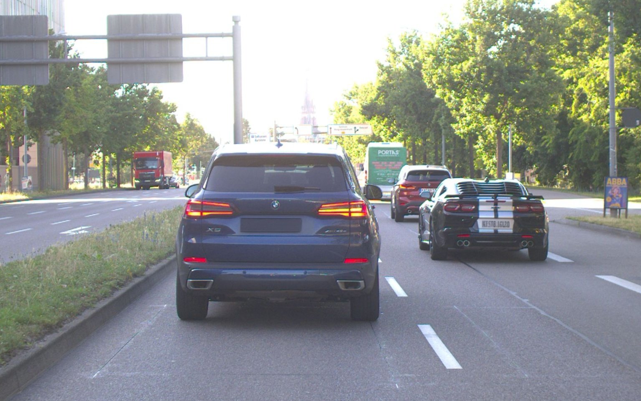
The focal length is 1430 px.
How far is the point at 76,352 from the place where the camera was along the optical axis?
450 inches

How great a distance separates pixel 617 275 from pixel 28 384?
501 inches

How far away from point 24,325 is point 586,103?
68018 mm

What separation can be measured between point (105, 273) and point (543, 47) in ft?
159

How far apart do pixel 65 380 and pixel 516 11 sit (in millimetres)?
55186

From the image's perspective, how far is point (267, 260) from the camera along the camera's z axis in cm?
1270

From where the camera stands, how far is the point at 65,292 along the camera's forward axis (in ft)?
46.7

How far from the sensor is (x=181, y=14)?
6189 cm

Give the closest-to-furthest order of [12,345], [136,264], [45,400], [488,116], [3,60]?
1. [45,400]
2. [12,345]
3. [136,264]
4. [3,60]
5. [488,116]

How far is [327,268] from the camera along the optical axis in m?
12.7

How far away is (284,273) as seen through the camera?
500 inches

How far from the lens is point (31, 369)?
9697mm

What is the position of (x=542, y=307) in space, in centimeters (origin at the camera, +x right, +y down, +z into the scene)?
(246, 117, 1589)

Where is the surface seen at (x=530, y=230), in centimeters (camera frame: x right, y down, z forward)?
(321, 46, 2193)

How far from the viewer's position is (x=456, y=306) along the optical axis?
52.2 feet

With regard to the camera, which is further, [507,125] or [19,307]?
[507,125]

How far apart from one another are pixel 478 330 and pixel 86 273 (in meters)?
5.20

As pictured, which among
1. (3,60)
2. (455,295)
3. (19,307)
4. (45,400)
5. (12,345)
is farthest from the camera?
(3,60)

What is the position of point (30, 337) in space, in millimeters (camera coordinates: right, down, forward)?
(-2176, 1022, 10781)

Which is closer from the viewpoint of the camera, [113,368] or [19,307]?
[113,368]

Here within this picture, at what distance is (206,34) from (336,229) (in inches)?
1959

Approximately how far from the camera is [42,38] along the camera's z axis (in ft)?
202

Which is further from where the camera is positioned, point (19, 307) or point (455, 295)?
point (455, 295)
